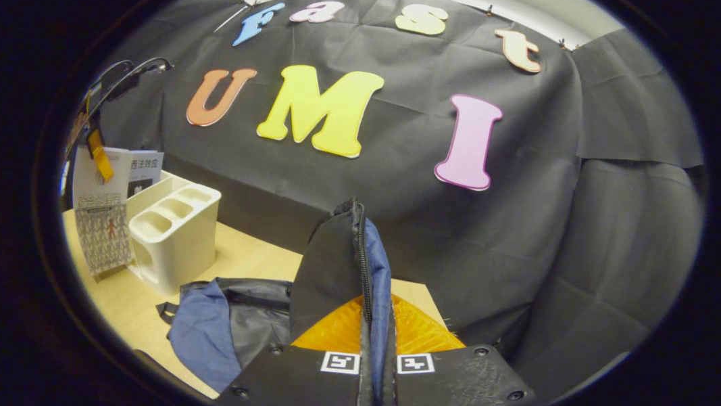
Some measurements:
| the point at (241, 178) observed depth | 0.675 metres |
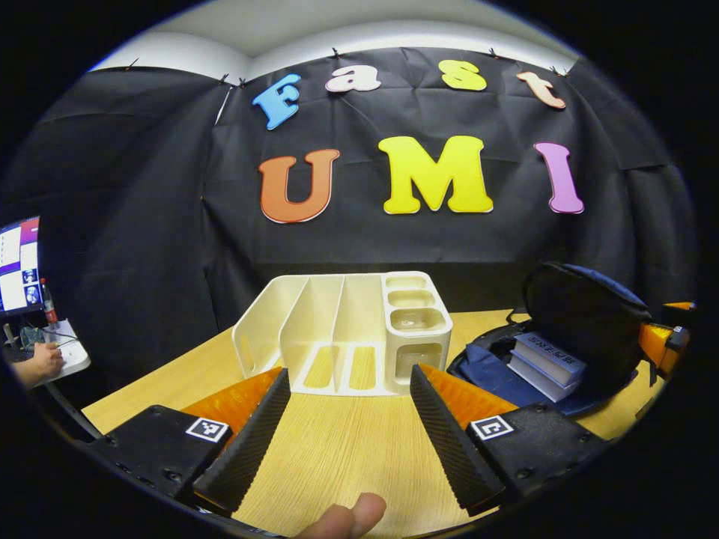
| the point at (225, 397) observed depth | 0.089 metres |
